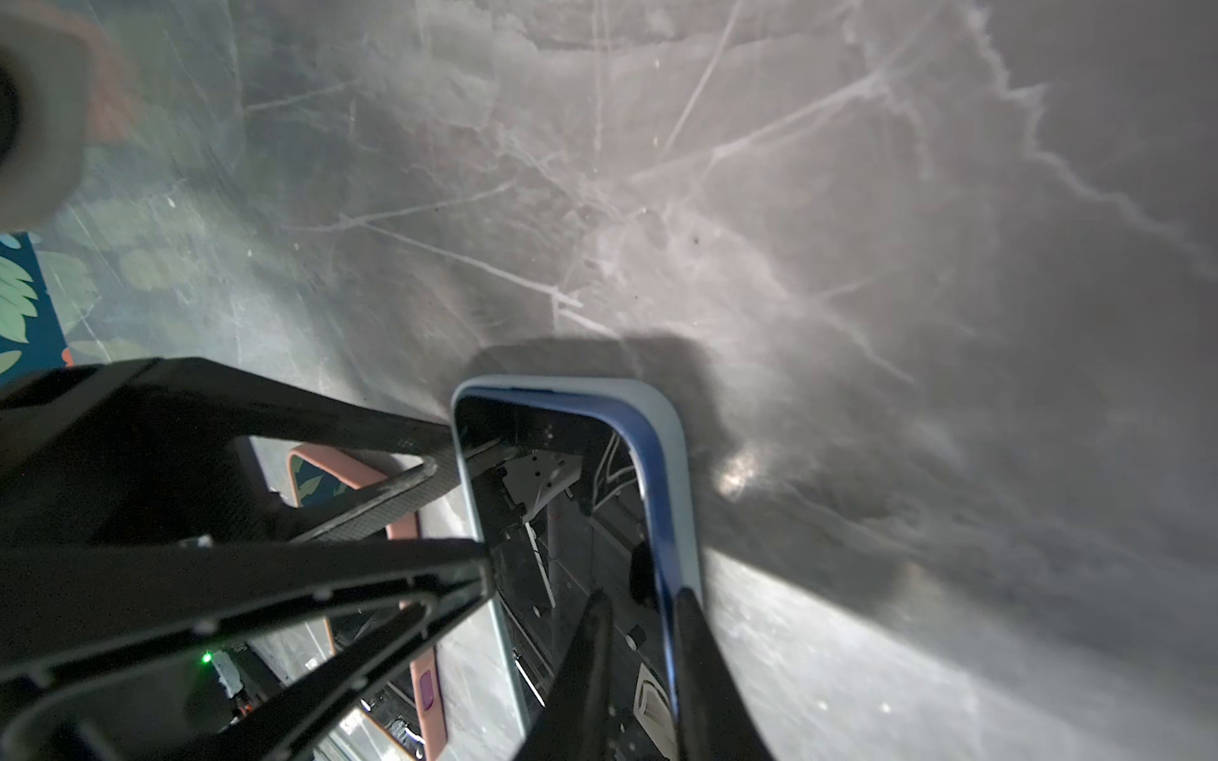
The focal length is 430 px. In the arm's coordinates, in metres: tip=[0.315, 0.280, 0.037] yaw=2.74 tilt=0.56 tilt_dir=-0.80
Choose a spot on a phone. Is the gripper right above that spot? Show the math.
Phone: pixel (581, 511)
Spot straight below the gripper: (652, 580)
Offset right in the picture ≈ -0.022 m
Offset up in the picture ≈ 0.009 m
Picture right, in the arm's axes = (cos(yaw), sin(yaw)) = (cos(2.74), sin(2.74)) = (-0.920, 0.391)
Picture up, in the arm's axes = (-sin(yaw), cos(yaw)) = (-0.391, -0.920)
Move = offset right · picture right + offset up · picture up = -0.022 · (-0.920, 0.391) + 0.009 · (-0.391, -0.920) = (0.017, -0.017) m
New position = tip + move = (0.315, 0.280) + (0.017, -0.017) = (0.332, 0.263) m
Length of the move = √(0.017² + (-0.017)²) = 0.024 m
Lined up (within 0.02 m)? 0.024 ≥ 0.02, so no
